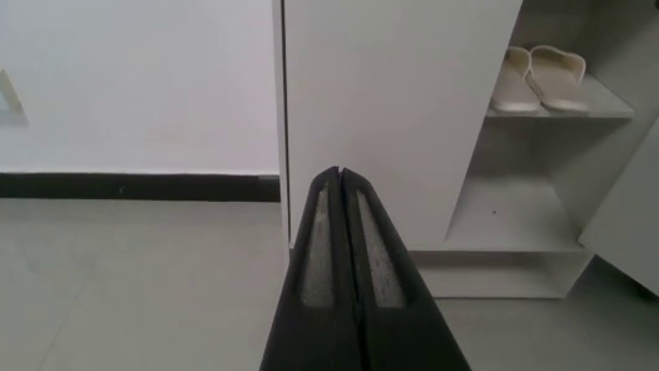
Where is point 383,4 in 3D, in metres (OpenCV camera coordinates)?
(0.048, -0.163, 0.378)

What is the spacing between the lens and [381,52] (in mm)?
405

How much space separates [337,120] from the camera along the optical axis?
1.470ft

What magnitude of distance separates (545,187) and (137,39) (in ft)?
2.298

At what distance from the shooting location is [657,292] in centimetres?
53.6

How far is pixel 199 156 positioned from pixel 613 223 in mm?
657

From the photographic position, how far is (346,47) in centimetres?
39.9

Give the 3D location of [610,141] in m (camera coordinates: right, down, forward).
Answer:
(0.376, -0.059, 0.568)

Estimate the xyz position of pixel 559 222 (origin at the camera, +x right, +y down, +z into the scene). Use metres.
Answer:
(0.350, 0.057, 0.641)

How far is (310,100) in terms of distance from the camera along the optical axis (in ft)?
1.409

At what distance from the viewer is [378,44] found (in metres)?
0.400

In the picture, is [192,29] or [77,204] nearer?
[192,29]

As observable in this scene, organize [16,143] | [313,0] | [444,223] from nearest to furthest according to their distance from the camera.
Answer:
[313,0] < [444,223] < [16,143]

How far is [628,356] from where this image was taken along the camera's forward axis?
61.9 centimetres

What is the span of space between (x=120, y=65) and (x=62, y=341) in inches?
17.13

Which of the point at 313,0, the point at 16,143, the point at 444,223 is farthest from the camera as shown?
the point at 16,143

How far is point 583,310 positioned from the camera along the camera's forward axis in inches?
26.72

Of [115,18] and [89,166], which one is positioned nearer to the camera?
[115,18]

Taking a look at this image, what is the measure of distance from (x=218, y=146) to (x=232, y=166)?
0.049 metres

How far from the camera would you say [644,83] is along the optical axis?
1.696 ft

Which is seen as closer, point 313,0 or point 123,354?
point 313,0

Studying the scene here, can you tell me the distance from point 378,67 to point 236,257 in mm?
444

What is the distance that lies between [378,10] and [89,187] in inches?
26.52
